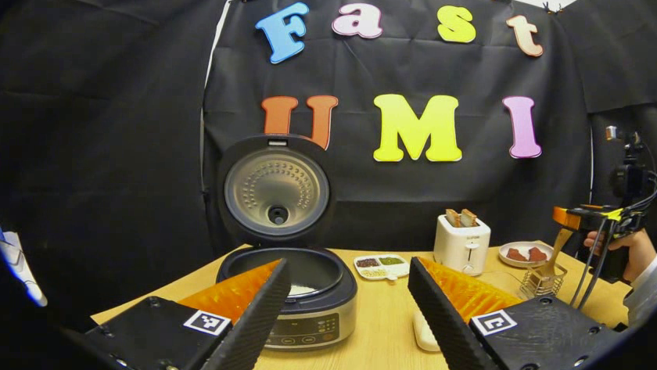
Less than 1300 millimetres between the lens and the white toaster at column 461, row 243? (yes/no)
yes

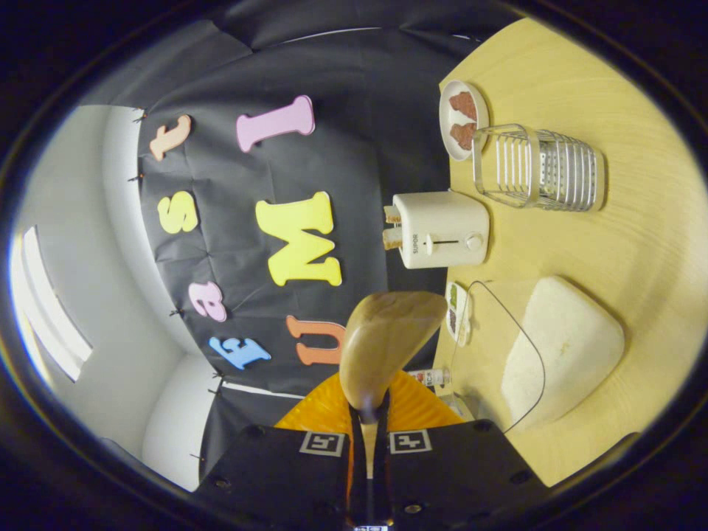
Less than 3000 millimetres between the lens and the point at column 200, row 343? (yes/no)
yes

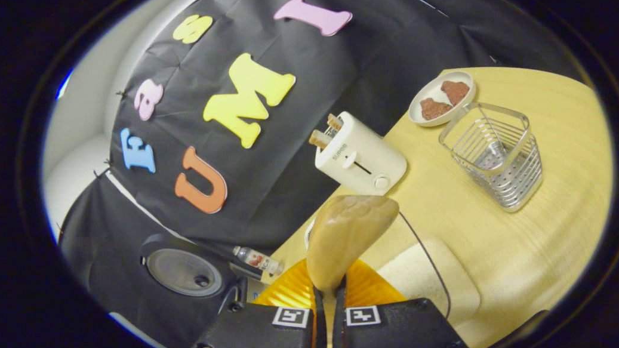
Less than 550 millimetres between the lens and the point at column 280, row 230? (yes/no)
no

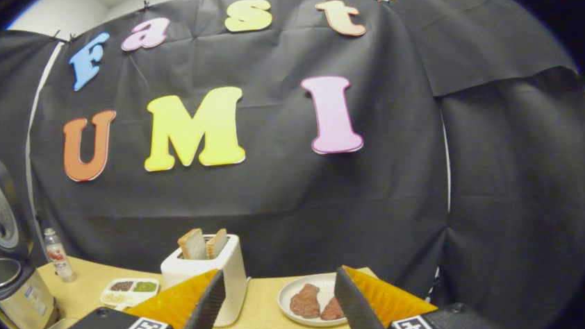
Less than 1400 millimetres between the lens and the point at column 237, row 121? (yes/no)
yes

